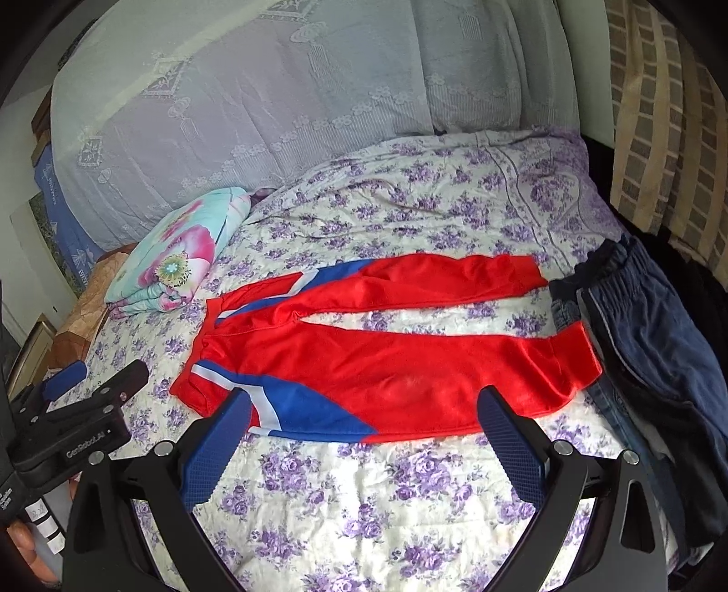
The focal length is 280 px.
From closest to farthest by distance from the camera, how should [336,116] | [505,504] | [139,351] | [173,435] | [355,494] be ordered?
[505,504], [355,494], [173,435], [139,351], [336,116]

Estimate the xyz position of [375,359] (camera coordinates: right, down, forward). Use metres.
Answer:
(0.013, 0.065, 0.374)

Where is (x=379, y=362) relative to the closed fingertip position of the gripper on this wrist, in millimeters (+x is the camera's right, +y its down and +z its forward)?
(17, 33, 241)

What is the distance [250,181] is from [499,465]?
917mm

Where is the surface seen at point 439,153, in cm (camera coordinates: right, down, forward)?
(17.9, -38.2, 59.1)

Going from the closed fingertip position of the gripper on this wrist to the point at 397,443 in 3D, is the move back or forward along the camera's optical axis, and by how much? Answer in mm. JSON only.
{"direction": "forward", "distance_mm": 160}

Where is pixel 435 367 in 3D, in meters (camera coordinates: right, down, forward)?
(0.086, 0.072, 0.339)

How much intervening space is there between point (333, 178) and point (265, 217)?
0.763ft

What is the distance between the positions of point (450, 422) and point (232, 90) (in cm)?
90.7

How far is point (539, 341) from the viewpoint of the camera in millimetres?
317

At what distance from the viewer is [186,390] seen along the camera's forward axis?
1.213 feet

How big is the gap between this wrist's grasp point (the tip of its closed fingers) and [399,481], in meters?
0.20

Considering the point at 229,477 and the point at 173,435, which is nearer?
the point at 229,477

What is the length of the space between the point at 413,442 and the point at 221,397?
283mm

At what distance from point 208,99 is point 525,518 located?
1.08 metres

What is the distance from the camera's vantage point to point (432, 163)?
0.58 m

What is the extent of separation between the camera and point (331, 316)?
0.45 meters

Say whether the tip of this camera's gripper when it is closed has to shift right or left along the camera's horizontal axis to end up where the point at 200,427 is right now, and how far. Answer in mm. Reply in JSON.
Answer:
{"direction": "left", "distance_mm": 59}

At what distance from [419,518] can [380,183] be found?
640 millimetres

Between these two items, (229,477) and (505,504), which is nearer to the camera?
(505,504)

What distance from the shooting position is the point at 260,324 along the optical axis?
0.43 metres

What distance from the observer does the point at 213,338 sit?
446 mm

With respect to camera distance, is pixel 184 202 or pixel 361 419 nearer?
pixel 361 419

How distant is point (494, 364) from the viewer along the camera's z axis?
32.2 cm

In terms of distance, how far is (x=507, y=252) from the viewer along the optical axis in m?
0.47

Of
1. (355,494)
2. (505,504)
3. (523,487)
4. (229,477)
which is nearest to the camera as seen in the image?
(523,487)

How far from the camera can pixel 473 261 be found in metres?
0.45
